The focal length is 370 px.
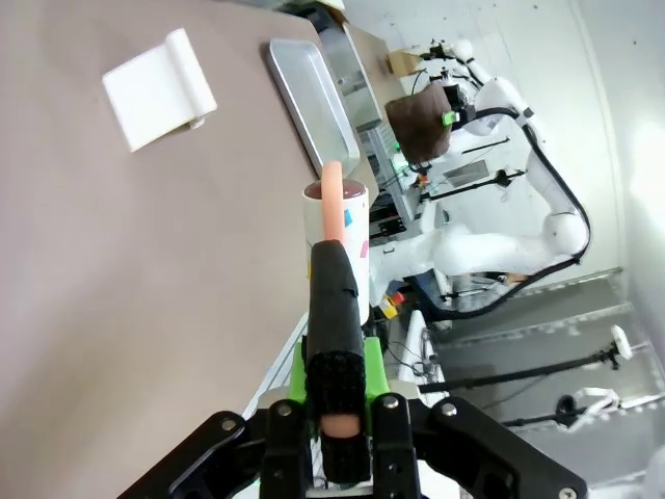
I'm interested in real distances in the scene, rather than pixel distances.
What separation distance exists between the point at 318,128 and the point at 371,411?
0.848 meters

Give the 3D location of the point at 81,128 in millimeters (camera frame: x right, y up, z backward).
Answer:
(-273, 148, -312)

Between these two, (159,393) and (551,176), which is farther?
(551,176)

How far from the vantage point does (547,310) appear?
12.465 ft

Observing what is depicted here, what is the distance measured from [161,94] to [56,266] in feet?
0.734

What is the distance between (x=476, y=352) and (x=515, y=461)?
13.377 ft

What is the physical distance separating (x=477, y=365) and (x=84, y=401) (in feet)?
12.768

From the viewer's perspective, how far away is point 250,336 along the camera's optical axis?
1.670 feet

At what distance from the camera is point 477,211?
153.48 inches

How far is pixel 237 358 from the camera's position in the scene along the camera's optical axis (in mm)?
474

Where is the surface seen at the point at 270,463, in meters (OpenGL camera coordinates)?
(-0.018, -0.051, -0.089)

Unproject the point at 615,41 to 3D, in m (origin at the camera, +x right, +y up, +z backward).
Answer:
(2.255, 1.862, -2.049)

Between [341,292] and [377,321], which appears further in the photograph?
[377,321]

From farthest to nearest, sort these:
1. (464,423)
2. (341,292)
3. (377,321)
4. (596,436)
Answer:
1. (596,436)
2. (377,321)
3. (341,292)
4. (464,423)

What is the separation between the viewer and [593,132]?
10.211ft

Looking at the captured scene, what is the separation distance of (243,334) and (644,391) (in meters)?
3.553

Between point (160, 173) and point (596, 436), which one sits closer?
point (160, 173)

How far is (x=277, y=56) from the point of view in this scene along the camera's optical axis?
752 mm

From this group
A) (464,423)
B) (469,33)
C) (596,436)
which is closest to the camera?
(464,423)

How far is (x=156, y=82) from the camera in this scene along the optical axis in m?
0.359

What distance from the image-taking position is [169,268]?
40.3 cm

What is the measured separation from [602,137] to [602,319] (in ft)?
6.327

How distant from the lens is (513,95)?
0.843m
